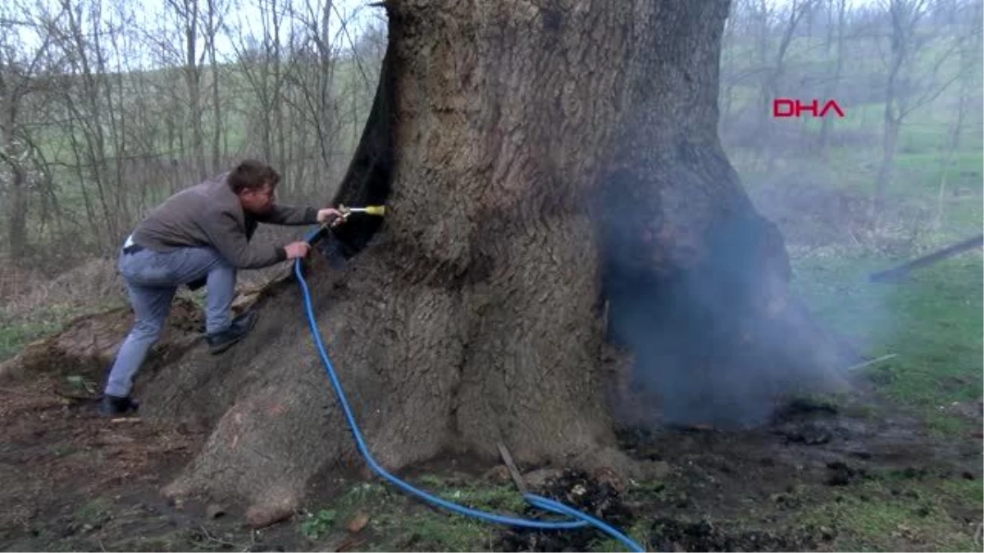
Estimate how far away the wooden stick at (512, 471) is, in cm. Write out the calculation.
Edge pixels: (498, 442), (525, 493)
True size ≈ 28.7 cm
Size in pixels = sqrt((525 - 498)^2 + (493 - 442)^2) = 58 px
Focal length ≈ 830 px
Distance = focal length * true size / size in pixels = 830 * 28.7 / 58 = 410.7 cm
